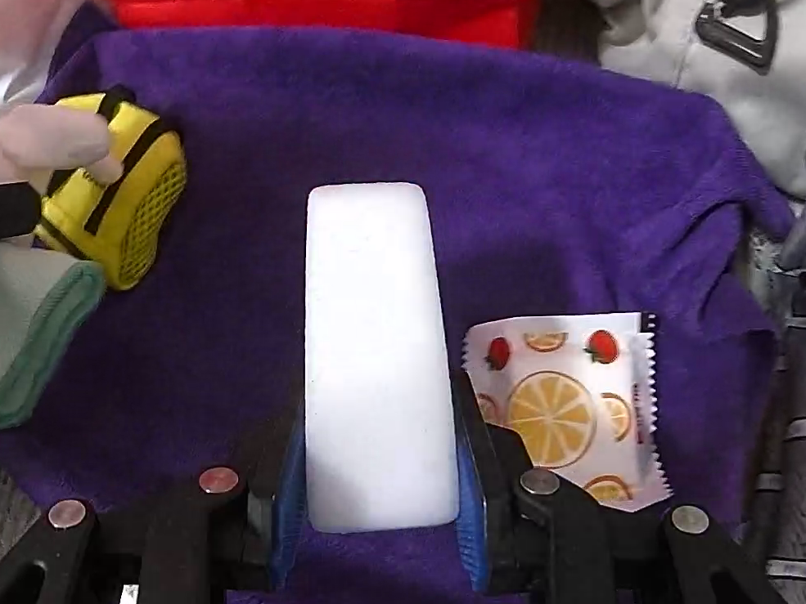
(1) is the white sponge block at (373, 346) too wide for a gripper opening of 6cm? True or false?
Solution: False.
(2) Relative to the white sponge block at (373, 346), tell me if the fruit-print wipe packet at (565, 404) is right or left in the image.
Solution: Right.
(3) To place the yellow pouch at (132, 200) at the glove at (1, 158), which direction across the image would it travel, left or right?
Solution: Left.
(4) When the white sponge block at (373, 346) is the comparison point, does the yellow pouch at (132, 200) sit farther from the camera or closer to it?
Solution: Farther.
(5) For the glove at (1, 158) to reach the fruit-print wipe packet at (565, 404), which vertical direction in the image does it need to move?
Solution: Down.
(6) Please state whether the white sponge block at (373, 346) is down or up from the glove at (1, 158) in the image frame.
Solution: Down.
